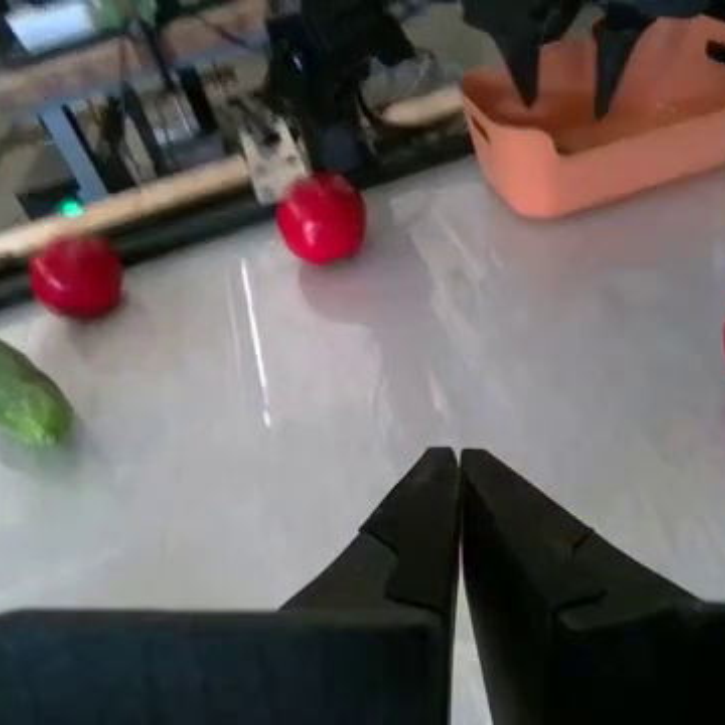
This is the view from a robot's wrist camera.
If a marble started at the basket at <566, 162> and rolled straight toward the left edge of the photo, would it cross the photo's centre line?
yes
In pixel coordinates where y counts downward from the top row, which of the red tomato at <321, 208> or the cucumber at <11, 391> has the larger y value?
the cucumber
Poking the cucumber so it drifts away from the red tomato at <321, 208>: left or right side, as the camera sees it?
right
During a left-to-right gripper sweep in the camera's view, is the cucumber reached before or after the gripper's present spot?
before
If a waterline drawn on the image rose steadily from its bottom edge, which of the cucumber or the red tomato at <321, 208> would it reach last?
the red tomato
